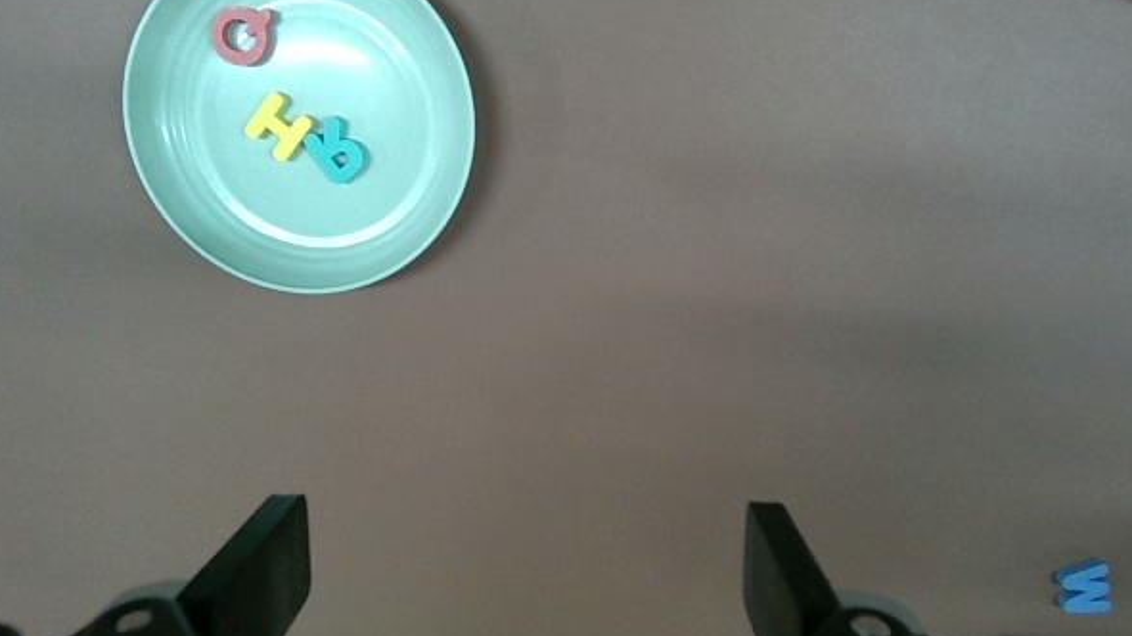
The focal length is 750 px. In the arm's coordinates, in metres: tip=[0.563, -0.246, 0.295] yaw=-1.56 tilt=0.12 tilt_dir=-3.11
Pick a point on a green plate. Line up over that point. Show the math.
Green plate: at (362, 52)
Spot straight below the gripper: (556, 257)
Gap right in the image ≈ -0.107 m
Gap up in the image ≈ 0.124 m
Image right, in the arm's axes = (cos(yaw), sin(yaw)) = (cos(-1.56), sin(-1.56)) = (0.011, -1.000)
Image up, in the arm's axes = (-sin(yaw), cos(yaw)) = (1.000, 0.011)
Move = gap right * image right + gap up * image up = -0.107 * (0.011, -1.000) + 0.124 * (1.000, 0.011) = (0.123, 0.108) m
Goal = tip + move = (0.563, -0.246) + (0.123, 0.108) = (0.686, -0.138) m
Distance to move = sqrt(0.123^2 + 0.108^2) = 0.164 m
Lined up before moving (within 0.02 m)? 0.164 >= 0.02, so no
